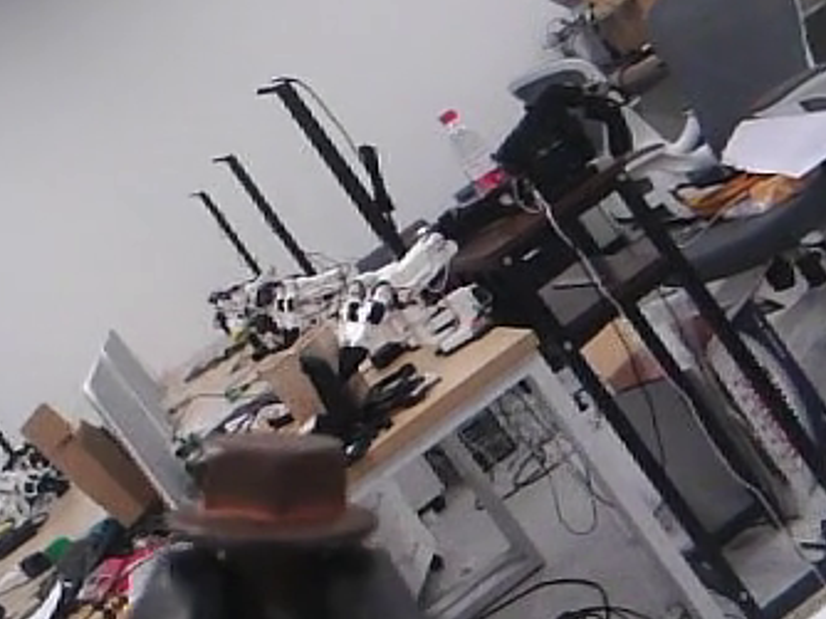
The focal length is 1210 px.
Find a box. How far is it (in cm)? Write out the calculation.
Position in the image: (82, 451)
Opposite edges: (38, 406), (145, 513)
Size in the image = √((145 - 38)² + (513 - 406)²) = 151 px
Actual size ≈ 28.3 cm
Depth = focal length · actual size / size in the image = 1210 · 28.3 / 151 = 226.8 cm
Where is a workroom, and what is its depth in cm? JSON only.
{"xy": [434, 543], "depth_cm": 350.4}
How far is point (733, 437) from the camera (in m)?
2.44
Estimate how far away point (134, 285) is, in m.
5.00
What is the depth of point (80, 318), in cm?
501.2
